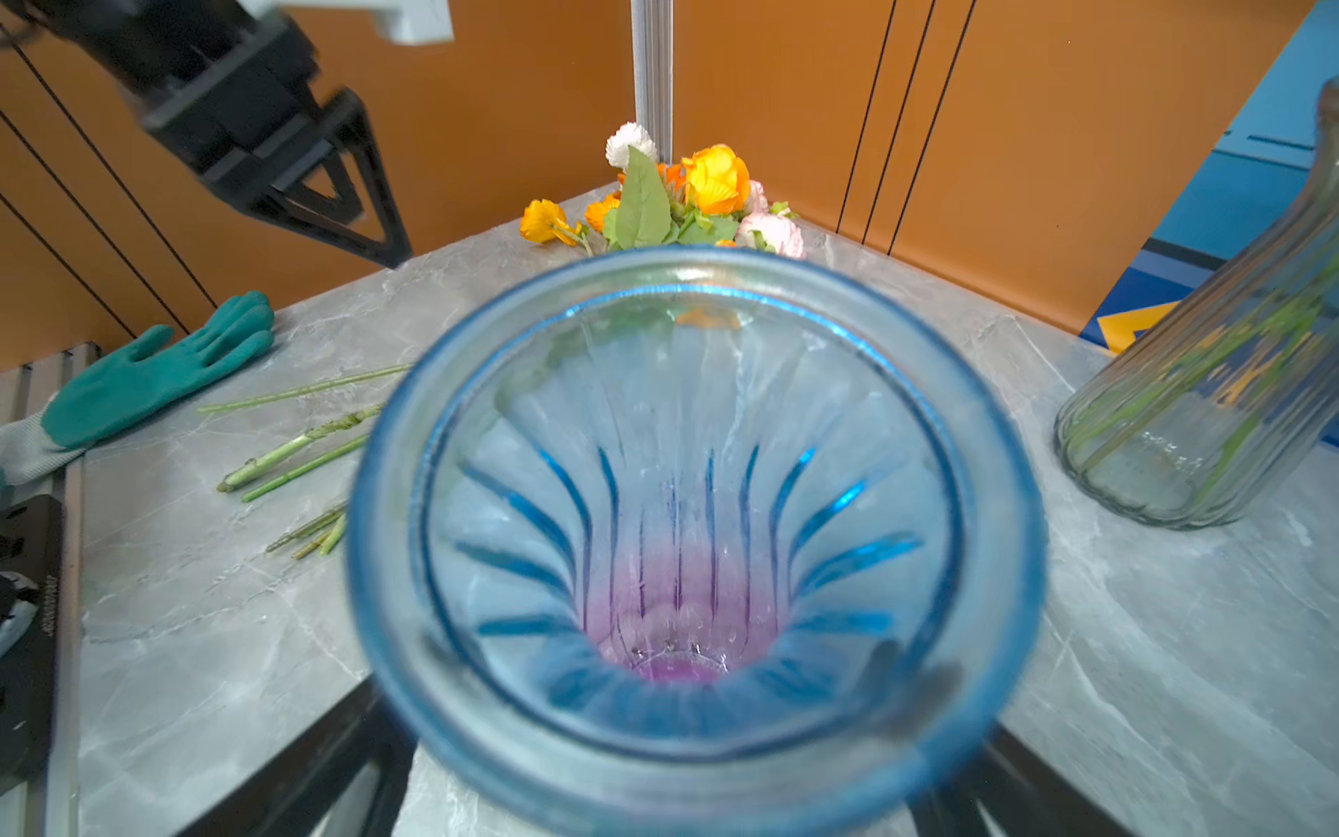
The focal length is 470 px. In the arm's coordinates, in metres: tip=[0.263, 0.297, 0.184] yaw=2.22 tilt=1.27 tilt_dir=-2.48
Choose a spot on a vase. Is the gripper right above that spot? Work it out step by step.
Vase: pixel (1188, 428)
Going straight down, the gripper lands at: (668, 819)
Gap right in the image ≈ 0.309 m
Gap up in the image ≈ 0.160 m
Image right, in the arm's axes = (cos(yaw), sin(yaw)) = (cos(2.22), sin(2.22)) = (-0.605, 0.797)
Image up, in the arm's axes = (-sin(yaw), cos(yaw)) = (-0.797, -0.605)
Move = gap right * image right + gap up * image up = 0.309 * (-0.605, 0.797) + 0.160 * (-0.797, -0.605) = (-0.314, 0.149) m
Target = tip + move = (0.263, 0.297) + (-0.314, 0.149) = (-0.051, 0.446) m
Length of the move = sqrt((-0.314)^2 + 0.149^2) = 0.348 m
Lined up (within 0.02 m)? 0.348 >= 0.02, so no
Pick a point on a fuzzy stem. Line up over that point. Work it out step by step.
Fuzzy stem: pixel (379, 373)
Going straight down, the gripper lands at: (668, 819)
Gap right in the image ≈ -0.259 m
Gap up in the image ≈ 0.293 m
Image right, in the arm's axes = (cos(yaw), sin(yaw)) = (cos(2.22), sin(2.22)) = (-0.605, 0.797)
Image up, in the arm's axes = (-sin(yaw), cos(yaw)) = (-0.797, -0.605)
Move = gap right * image right + gap up * image up = -0.259 * (-0.605, 0.797) + 0.293 * (-0.797, -0.605) = (-0.077, -0.384) m
Target = tip + move = (0.263, 0.297) + (-0.077, -0.384) = (0.186, -0.087) m
Length of the move = sqrt((-0.077)^2 + (-0.384)^2) = 0.392 m
Lined up already (within 0.02 m)? 0.392 >= 0.02, so no
